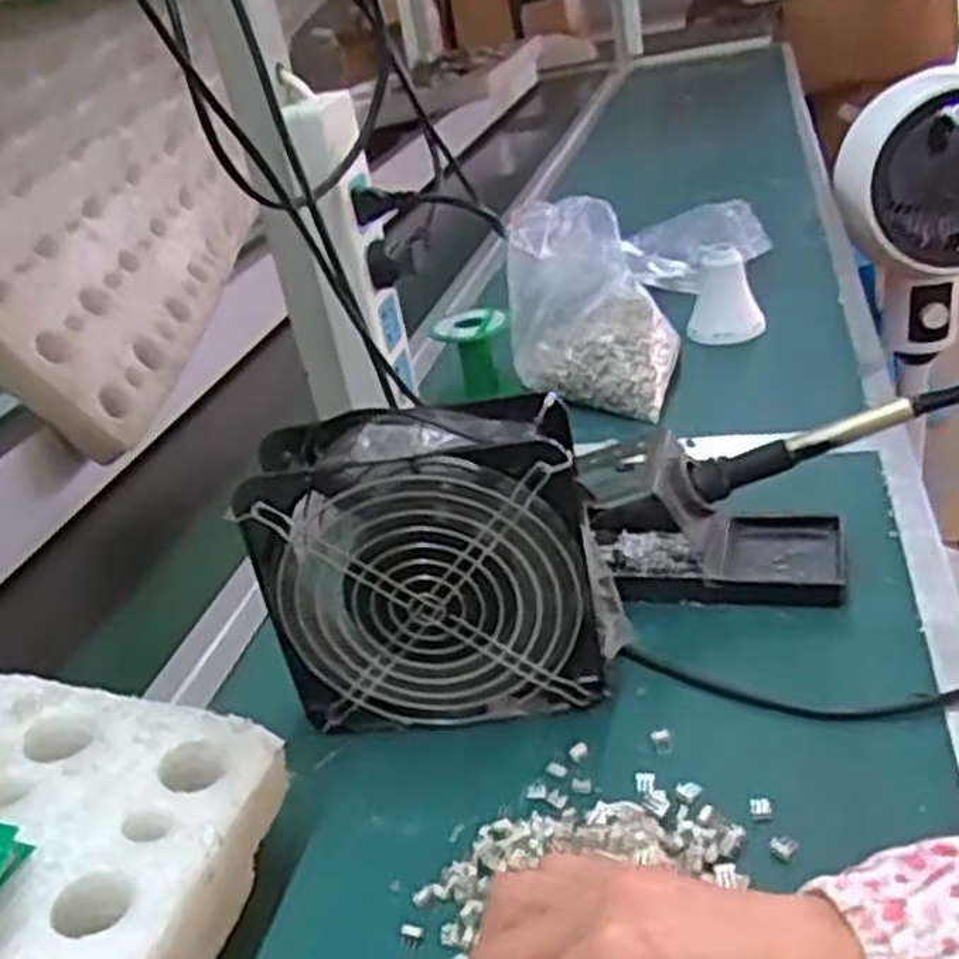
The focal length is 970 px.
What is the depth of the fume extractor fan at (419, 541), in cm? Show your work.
Opposite edges: (253, 569), (585, 517)
True size ~ 15.9 cm
Apparent size = sqrt((585 - 253)**2 + (569 - 517)**2) = 336 px
Distance from the camera = focal length * true size / apparent size = 970 * 15.9 / 336 = 45.9 cm
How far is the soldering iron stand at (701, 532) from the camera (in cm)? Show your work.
Opposite edges: (589, 515), (840, 522)
True size ~ 13.9 cm
Apparent size = sqrt((840 - 589)**2 + (522 - 515)**2) = 251 px
Distance from the camera = focal length * true size / apparent size = 970 * 13.9 / 251 = 53.7 cm
